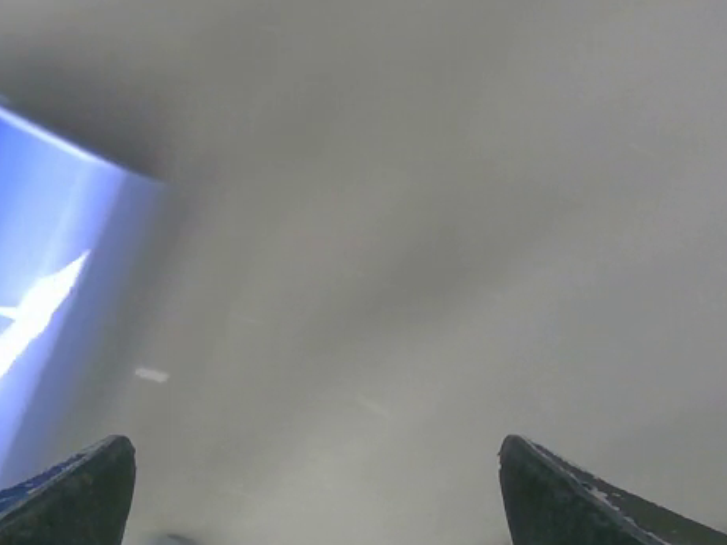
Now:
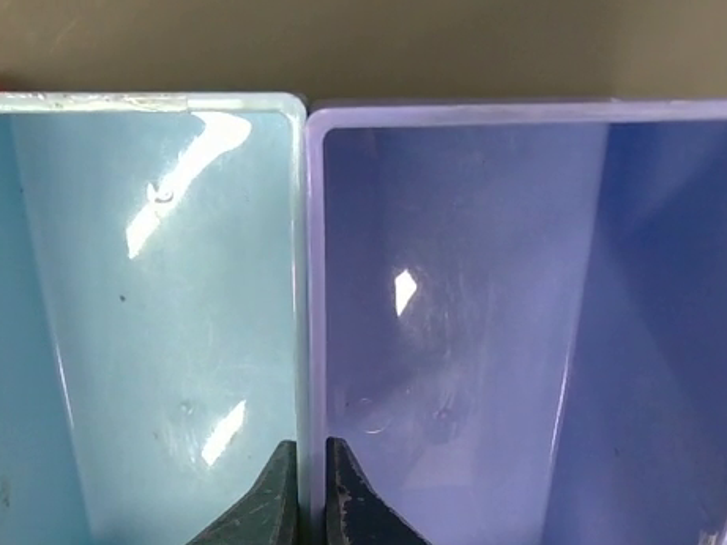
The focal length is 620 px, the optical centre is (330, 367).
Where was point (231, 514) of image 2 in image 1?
on the gripper
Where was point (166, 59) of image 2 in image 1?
out of view
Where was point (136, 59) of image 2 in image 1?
out of view
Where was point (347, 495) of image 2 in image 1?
on the gripper
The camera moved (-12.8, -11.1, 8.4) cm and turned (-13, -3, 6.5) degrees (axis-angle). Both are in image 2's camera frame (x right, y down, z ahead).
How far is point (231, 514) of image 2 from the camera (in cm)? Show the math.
Same point in image 1: it moves with the camera, so can't triangulate
Depth ~ 9.7 cm
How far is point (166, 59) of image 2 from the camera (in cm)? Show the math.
Same point in image 1: out of view, so can't triangulate
Depth ~ 14.0 cm
